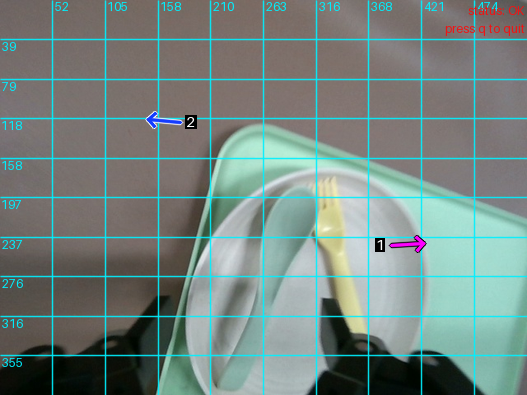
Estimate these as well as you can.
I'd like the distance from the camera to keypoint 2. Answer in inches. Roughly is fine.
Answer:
8 inches.
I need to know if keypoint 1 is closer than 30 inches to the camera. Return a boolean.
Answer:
True
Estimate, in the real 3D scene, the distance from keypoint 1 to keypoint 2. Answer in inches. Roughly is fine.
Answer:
9 inches.
